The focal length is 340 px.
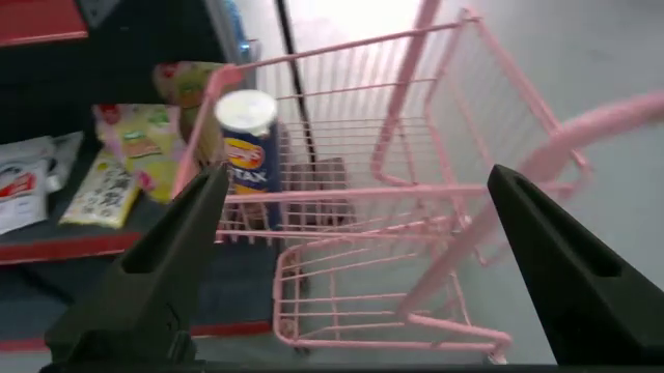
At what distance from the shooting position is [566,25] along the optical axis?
2030 millimetres

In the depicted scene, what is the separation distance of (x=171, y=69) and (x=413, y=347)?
0.846 meters

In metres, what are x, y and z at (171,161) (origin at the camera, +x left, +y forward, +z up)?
(0.282, 0.609, 0.050)

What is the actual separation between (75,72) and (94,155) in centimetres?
20.8

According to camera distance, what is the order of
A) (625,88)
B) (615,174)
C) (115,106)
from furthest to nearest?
1. (625,88)
2. (615,174)
3. (115,106)

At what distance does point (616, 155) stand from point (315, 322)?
135.6 centimetres

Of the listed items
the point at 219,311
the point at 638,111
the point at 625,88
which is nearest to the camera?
the point at 638,111

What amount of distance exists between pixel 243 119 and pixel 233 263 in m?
0.734

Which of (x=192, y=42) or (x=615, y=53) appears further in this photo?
(x=615, y=53)

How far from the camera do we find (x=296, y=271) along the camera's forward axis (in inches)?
40.71

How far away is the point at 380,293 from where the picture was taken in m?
1.065

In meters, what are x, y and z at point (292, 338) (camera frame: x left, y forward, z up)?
(0.103, 0.931, -0.406)

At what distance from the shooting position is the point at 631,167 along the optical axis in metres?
1.325

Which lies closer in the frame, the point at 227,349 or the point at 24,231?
the point at 24,231

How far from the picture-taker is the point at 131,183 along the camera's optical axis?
2.335ft

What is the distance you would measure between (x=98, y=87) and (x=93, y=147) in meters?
0.177

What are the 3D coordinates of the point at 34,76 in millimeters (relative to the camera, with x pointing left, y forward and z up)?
(611, 706, 236)

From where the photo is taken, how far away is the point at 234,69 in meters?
0.602

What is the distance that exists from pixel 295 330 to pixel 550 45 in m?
2.082

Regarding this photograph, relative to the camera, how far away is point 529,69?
180.6cm

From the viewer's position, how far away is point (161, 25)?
0.648 m

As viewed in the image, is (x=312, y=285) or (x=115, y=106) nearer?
(x=115, y=106)

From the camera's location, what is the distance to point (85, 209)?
2.234ft
